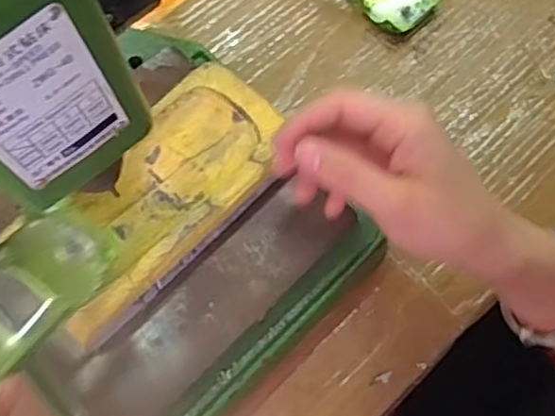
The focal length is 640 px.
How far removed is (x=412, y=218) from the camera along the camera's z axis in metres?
0.293

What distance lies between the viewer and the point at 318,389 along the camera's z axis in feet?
1.299

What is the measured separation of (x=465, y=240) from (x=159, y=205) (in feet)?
0.587

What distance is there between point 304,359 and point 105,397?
0.120 meters

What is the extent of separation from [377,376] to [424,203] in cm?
14.7

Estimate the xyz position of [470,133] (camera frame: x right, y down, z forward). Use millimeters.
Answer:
(137, -53, 441)

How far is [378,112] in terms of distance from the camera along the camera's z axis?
29.5cm

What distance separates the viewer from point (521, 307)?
0.350 m

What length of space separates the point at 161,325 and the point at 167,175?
87 millimetres

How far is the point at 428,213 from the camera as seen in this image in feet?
0.957

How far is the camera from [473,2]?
18.69 inches

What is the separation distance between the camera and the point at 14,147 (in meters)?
0.200

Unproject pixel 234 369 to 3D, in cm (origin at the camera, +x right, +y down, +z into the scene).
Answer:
(-2.3, 9.0, 36.7)

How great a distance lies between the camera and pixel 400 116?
0.295 meters

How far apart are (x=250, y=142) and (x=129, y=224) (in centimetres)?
8.5

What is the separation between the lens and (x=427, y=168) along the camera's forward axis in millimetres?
295

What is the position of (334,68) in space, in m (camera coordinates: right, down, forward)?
(0.043, -0.104, 0.465)

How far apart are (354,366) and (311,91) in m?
0.193
